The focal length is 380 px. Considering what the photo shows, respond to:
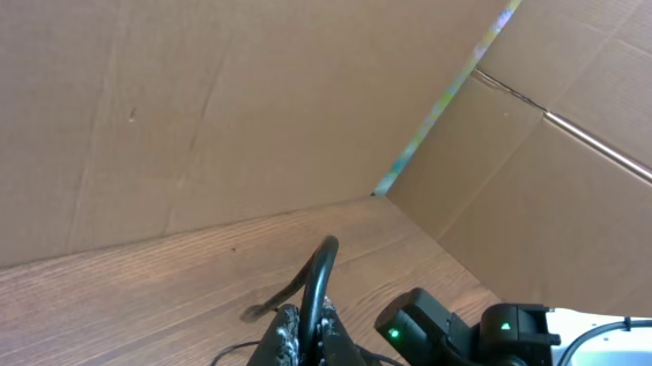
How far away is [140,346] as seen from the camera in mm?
460

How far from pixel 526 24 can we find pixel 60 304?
1095mm

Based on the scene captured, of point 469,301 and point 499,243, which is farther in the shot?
point 499,243

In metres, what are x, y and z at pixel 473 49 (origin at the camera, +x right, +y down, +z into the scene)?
(0.379, -0.345, 0.984)

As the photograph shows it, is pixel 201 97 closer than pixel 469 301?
Yes

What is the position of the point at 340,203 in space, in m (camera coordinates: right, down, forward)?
(0.039, 0.057, 1.021)

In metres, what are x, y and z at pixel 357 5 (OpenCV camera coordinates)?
(0.050, -0.283, 0.605)

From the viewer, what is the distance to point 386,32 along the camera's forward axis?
2.295ft

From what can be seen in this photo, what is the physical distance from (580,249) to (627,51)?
44.8 centimetres

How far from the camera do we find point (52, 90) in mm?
379

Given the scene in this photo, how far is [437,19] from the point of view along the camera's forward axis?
78.6 cm

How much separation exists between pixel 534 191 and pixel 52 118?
38.87 inches

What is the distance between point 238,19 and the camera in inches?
18.69

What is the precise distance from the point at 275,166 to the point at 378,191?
51.3cm

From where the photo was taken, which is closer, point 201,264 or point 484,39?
point 201,264

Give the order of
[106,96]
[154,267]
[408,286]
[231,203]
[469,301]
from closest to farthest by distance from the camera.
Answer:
[106,96]
[154,267]
[231,203]
[408,286]
[469,301]

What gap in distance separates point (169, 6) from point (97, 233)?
13.15 inches

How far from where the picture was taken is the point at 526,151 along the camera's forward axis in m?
0.953

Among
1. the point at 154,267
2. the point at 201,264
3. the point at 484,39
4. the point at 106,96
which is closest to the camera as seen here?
the point at 106,96

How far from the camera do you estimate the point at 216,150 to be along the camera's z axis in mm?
592

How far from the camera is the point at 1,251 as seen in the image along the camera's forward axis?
444 mm

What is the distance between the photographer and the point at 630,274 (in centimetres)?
84.1

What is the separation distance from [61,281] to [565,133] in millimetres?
1038
